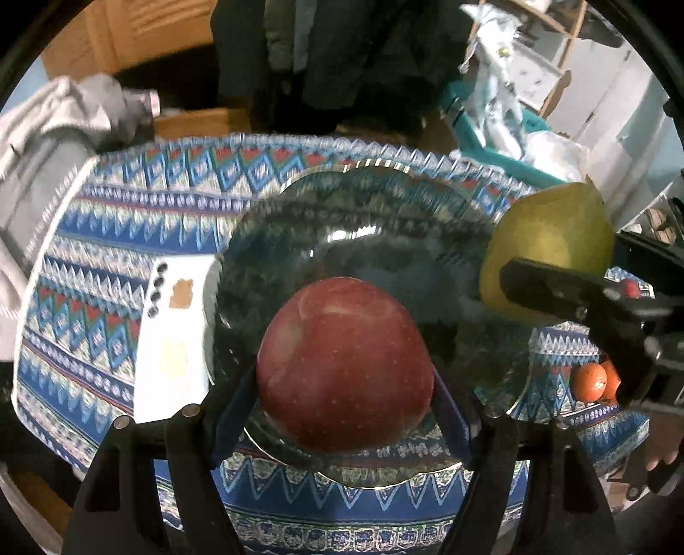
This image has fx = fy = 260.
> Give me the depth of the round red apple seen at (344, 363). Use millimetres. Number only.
74
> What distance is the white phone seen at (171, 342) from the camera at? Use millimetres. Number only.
183
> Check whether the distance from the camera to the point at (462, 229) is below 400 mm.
yes
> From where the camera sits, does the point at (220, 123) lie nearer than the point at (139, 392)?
no
